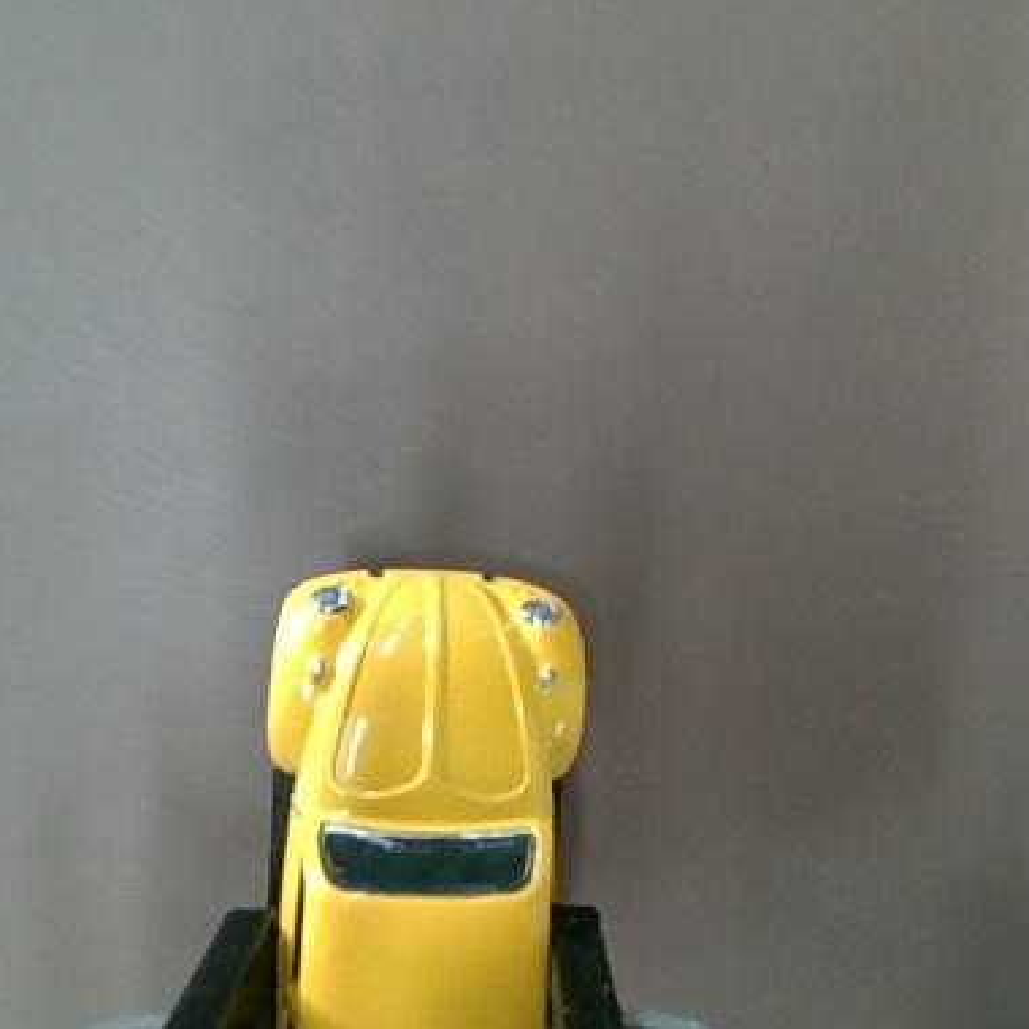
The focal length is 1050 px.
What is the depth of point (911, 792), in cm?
19.2
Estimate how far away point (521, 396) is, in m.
0.18
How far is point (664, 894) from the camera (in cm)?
19.0
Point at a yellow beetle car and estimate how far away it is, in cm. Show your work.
Position in the image: (426, 689)
Edges: (278, 884), (551, 892)
Size in pixels = sqrt((551 - 278)**2 + (892 - 884)**2) = 273 px
Physical size ~ 3.8 cm
Depth = focal length * physical size / size in pixels = 1050 * 3.8 / 273 = 14.6 cm
